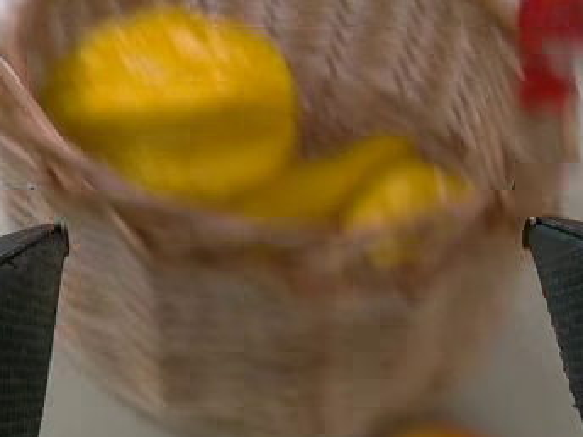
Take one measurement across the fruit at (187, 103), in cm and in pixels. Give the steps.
Physical size ~ 8.3 cm
Endpoints: (78, 49), (290, 155)
Apparent size = sqrt((290 - 78)**2 + (155 - 49)**2) = 237 px
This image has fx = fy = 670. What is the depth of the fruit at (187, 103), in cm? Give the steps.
Depth = focal length * physical size / apparent size = 670 * 8.3 / 237 = 23.5 cm
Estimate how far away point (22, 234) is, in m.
0.093
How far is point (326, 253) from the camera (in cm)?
14.8
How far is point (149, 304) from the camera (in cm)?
16.9
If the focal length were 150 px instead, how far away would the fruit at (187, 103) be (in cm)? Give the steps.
Depth = focal length * physical size / apparent size = 150 * 8.3 / 237 = 5.3 cm
